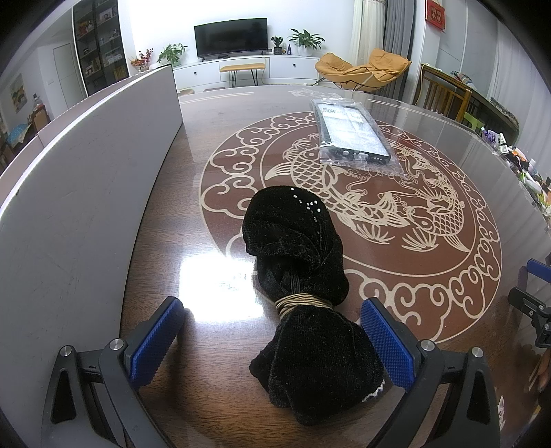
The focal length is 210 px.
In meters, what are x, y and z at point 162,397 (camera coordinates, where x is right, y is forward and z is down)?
(-0.045, 0.060, 0.067)

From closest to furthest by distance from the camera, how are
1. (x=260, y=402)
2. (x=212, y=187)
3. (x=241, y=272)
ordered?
(x=260, y=402)
(x=241, y=272)
(x=212, y=187)

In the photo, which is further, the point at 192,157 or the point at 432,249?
the point at 192,157

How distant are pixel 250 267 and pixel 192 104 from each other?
28.8 cm

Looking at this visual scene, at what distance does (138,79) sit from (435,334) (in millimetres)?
239

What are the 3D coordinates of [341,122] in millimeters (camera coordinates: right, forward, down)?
(72, 189, -119)

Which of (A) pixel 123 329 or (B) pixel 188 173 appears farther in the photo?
(B) pixel 188 173

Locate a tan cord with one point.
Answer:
[303, 302]

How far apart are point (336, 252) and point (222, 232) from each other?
6.1cm

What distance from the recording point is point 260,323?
0.08 metres

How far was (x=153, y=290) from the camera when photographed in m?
0.09

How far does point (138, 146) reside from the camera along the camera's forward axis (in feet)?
0.36

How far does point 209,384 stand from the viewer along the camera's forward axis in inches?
2.62

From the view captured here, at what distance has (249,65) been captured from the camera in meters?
1.69

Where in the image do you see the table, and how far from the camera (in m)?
(430, 145), 0.209 m

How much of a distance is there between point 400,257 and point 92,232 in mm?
152

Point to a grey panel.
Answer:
[86, 179]

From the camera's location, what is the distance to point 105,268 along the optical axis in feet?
0.24

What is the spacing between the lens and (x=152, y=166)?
0.441ft

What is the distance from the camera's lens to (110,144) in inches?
3.06
